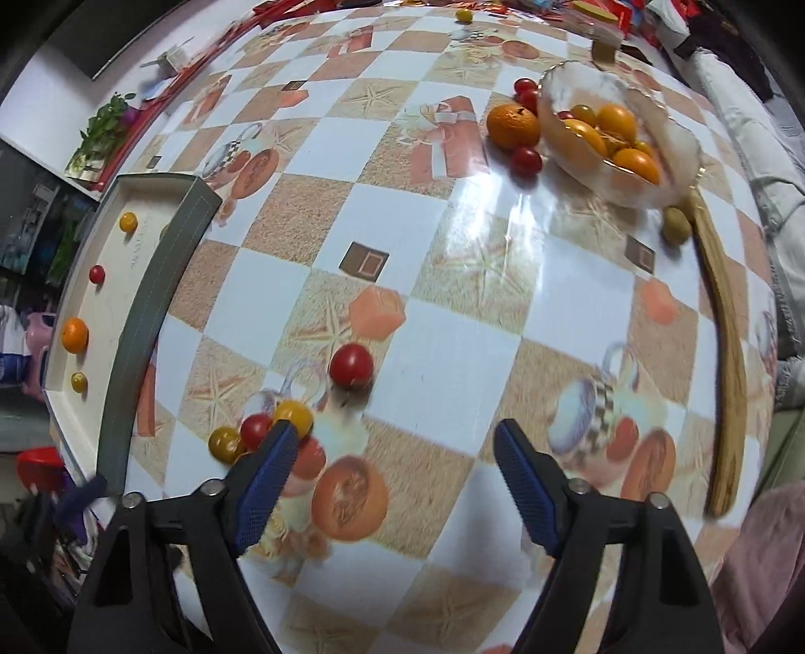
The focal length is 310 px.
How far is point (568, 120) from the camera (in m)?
0.13
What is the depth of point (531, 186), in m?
0.17
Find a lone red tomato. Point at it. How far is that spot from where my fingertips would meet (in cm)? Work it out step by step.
Where the fingertips would meet: at (397, 428), depth ≈ 12.9 cm
Lone red tomato: at (351, 365), depth ≈ 14.4 cm
Ahead = object depth − fingertip depth = 14.4 − 12.9 = 1.5 cm
Right of the fingertips ≈ -2.2 cm
Down from the fingertips ≈ -2.6 cm
Straight-line distance = √(ahead² + right² + down²) = √(1.5² + (-2.2)² + (-2.6)²) = 3.7 cm
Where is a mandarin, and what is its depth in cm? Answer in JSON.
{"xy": [512, 126], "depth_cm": 14.8}
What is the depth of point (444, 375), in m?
0.15
